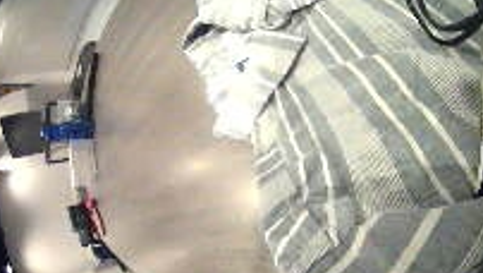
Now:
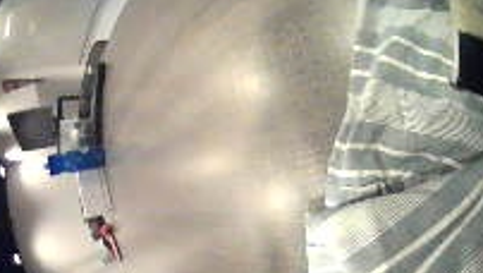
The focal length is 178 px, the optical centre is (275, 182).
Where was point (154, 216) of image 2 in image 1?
[131, 135]
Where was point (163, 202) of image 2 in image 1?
[139, 114]
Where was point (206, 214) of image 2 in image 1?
[164, 96]
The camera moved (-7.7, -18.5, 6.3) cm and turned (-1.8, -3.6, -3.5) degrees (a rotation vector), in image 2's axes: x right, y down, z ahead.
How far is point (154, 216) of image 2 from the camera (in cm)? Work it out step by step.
In image 1: (131, 135)
Lens distortion: too large to triangulate
Depth ≈ 26.2 cm
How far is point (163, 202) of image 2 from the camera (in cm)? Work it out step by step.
In image 1: (139, 114)
Lens distortion: too large to triangulate
Depth ≈ 23.0 cm
